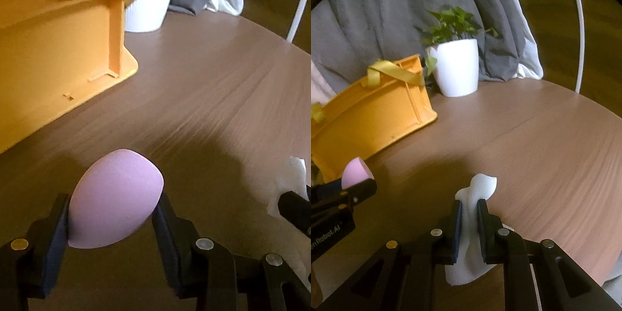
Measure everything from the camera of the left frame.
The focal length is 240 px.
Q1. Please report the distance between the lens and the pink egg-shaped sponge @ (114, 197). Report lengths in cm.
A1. Around 9.8 centimetres.

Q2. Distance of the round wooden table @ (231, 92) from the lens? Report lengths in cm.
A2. Around 28.8 centimetres.

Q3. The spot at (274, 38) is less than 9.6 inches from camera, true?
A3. Nope.

